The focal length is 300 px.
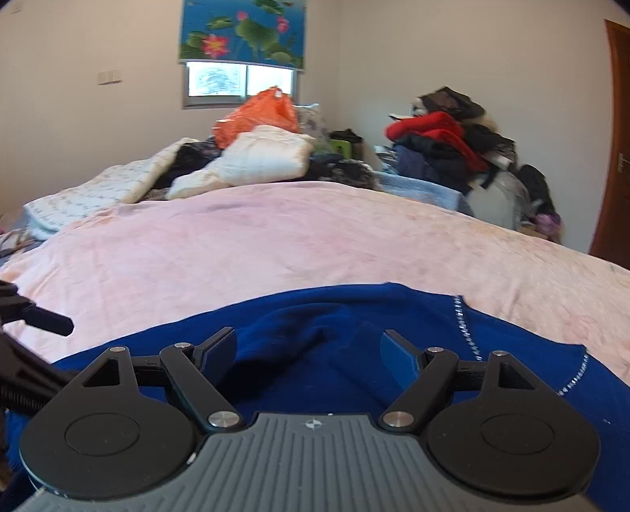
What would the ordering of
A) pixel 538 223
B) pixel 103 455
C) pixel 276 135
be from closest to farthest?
pixel 103 455, pixel 276 135, pixel 538 223

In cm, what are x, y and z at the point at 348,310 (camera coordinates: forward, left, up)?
(31.8, -3.7, -5.9)

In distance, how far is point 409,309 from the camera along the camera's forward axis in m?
0.32

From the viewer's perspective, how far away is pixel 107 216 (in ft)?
2.00

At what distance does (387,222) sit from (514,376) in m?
0.56

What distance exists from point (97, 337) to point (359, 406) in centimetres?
28.0

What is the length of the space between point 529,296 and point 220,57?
8.320 ft

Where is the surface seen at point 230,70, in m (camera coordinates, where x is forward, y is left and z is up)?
(2.066, 0.699, 1.553)

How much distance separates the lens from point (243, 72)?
2152mm

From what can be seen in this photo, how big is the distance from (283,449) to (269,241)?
45.7cm

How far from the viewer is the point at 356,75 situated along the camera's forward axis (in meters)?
2.63

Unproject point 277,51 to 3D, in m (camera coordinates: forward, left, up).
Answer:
(2.234, 0.339, 1.867)

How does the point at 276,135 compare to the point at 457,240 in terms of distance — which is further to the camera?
the point at 276,135

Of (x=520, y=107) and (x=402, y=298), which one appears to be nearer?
(x=402, y=298)

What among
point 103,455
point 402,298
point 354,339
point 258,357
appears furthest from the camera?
point 402,298

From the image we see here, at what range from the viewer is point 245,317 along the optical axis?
0.31 metres

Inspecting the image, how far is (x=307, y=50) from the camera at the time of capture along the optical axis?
7.971 feet

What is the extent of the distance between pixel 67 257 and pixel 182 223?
9.92 inches

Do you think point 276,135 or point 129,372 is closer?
point 129,372

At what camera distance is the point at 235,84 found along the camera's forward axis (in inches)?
84.96

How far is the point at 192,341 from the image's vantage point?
0.27 metres

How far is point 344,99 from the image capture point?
2.83 metres
